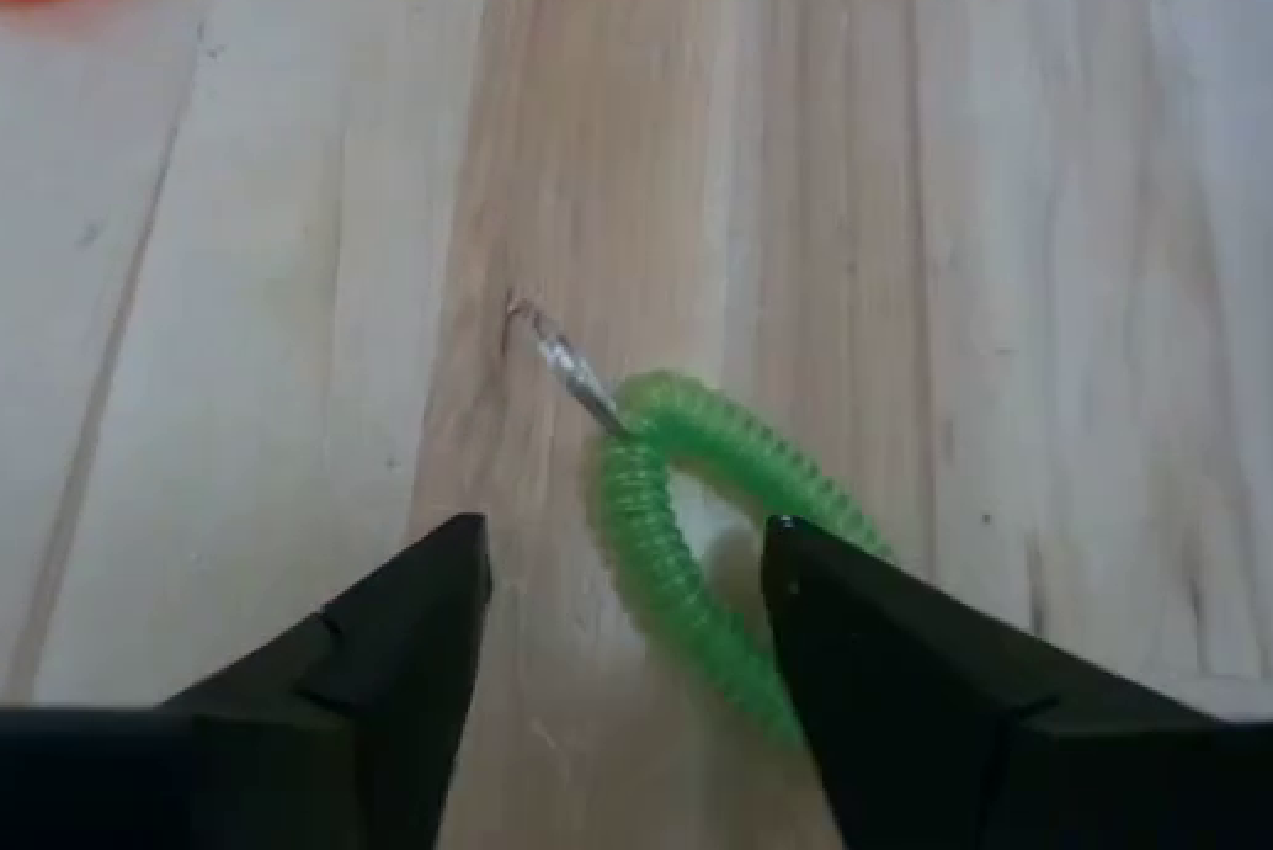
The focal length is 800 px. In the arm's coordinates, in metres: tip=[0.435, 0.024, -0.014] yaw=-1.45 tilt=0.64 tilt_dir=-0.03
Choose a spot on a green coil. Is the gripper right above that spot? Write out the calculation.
Green coil: at (690, 429)
Where the gripper would land: (624, 545)
Gap right in the picture ≈ 0.008 m
Gap up in the picture ≈ 0.015 m
Picture right, in the arm's axes = (cos(yaw), sin(yaw)) = (cos(-1.45), sin(-1.45)) = (0.121, -0.993)
Picture up, in the arm's axes = (-sin(yaw), cos(yaw)) = (0.993, 0.121)
Move = gap right * picture right + gap up * picture up = 0.008 * (0.121, -0.993) + 0.015 * (0.993, 0.121) = (0.016, -0.006) m
Target = tip + move = (0.435, 0.024) + (0.016, -0.006) = (0.451, 0.018) m
Distance to move = sqrt(0.016^2 + (-0.006)^2) = 0.017 m
Lined up (within 0.02 m)? 0.017 < 0.02, so yes
